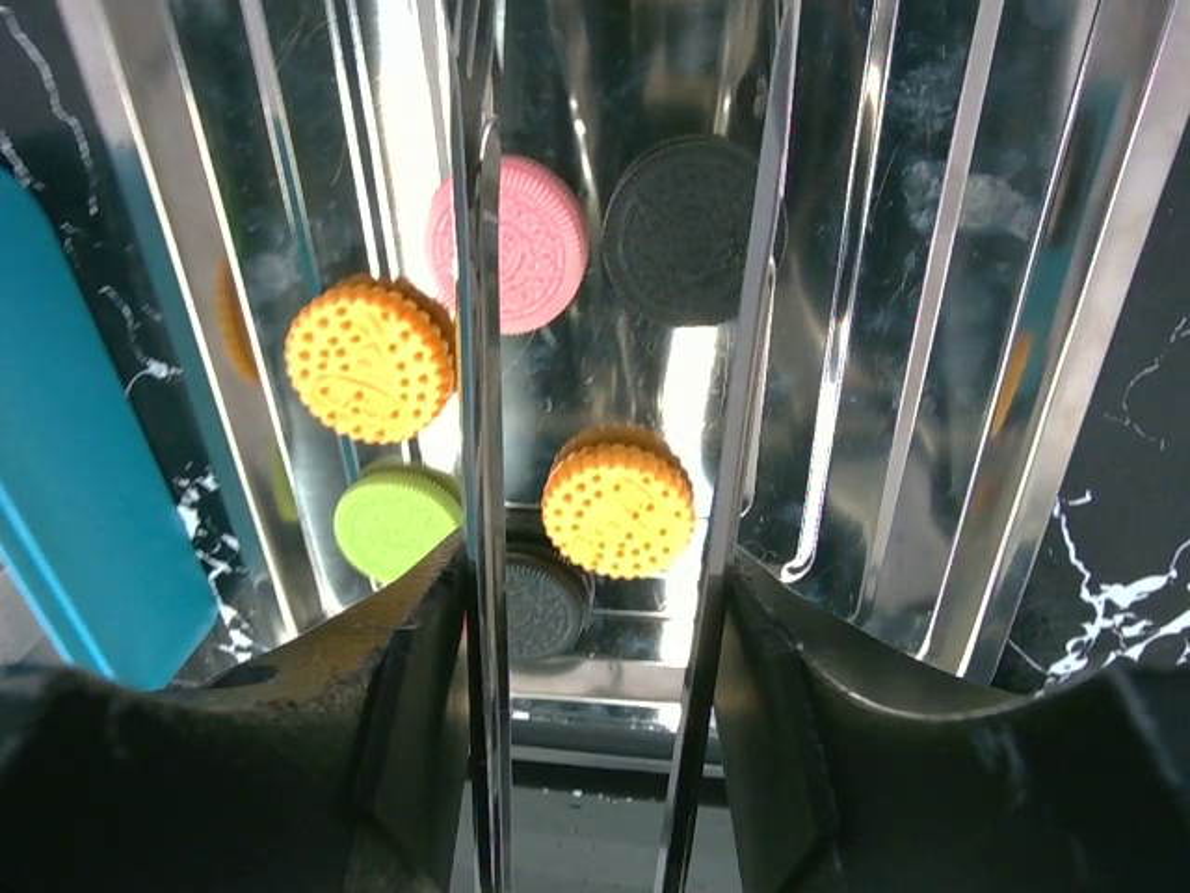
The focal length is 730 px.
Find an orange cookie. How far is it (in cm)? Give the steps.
Location: (369, 348)
Endpoints: (316, 300), (433, 417)
Span in the image = √((433 - 316)² + (417 - 300)²) = 165 px
True span ≈ 4.5 cm
Distance from the camera = focal length × true span / span in the image = 730 × 4.5 / 165 = 19.9 cm
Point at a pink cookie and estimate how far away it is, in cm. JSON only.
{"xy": [543, 237], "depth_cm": 18.8}
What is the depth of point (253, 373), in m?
0.225
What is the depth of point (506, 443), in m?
0.231
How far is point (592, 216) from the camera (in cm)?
19.2
